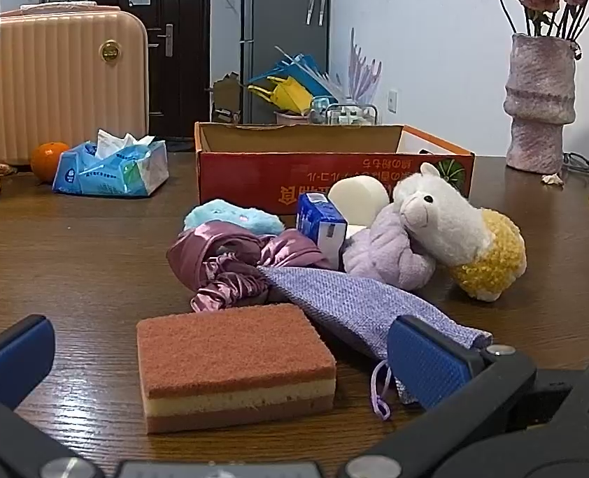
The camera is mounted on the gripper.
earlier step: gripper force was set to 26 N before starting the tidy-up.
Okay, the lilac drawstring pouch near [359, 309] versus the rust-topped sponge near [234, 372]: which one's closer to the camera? Between the lilac drawstring pouch near [359, 309] and the rust-topped sponge near [234, 372], the lens is nearest to the rust-topped sponge.
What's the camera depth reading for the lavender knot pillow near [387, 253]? The distance from the camera to the lavender knot pillow near [387, 253] is 0.378m.
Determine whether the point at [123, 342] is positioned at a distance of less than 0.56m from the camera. yes
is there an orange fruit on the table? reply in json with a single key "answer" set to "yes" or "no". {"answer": "yes"}
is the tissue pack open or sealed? it's open, with a white tissue sticking out of the top.
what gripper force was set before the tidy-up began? the gripper force was set to 26 N.
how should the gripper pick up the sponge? grip it lightly by its two opposite sides, since it's soft and squashes easily.
